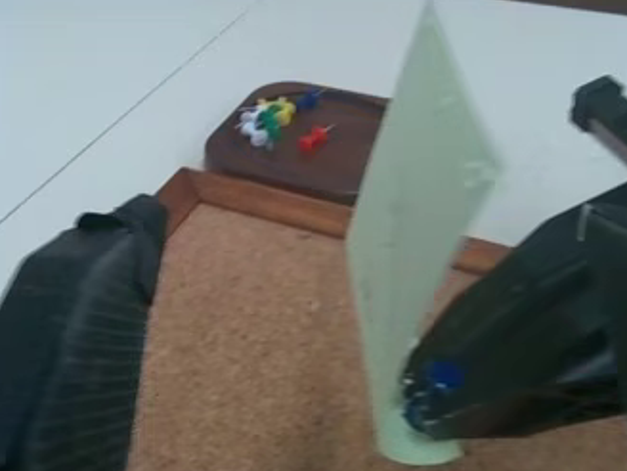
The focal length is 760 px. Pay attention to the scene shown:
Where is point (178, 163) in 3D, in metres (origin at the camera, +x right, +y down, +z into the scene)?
(-0.060, -0.033, 0.339)

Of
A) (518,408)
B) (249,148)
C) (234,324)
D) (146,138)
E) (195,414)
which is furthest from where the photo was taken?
(146,138)

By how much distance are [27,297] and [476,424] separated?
7.8 cm

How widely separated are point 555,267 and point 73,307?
85 mm

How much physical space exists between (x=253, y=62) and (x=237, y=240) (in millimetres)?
181

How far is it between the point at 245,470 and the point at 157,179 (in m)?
0.161

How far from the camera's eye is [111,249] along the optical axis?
0.276ft

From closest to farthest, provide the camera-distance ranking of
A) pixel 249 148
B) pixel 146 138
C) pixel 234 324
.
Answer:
pixel 234 324 < pixel 249 148 < pixel 146 138

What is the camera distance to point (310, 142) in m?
0.331

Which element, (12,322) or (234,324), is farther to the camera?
(234,324)

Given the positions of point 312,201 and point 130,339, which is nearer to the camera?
point 130,339

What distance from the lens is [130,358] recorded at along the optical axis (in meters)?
0.085

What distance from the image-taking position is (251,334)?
24.0 centimetres

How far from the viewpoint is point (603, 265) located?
102 millimetres

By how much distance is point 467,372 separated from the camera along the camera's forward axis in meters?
0.126

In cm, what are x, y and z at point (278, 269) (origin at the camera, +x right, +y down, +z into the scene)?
(-1.2, 1.1, 26.5)

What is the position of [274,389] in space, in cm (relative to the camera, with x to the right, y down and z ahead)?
(-1.1, 4.4, 22.3)

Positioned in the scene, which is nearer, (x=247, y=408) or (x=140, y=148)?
(x=247, y=408)

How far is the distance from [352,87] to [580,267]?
0.293m

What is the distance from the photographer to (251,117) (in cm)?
34.6

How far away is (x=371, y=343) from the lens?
5.60 inches

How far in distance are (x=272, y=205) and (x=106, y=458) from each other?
0.719 feet

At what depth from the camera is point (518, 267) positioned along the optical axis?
13.2 cm
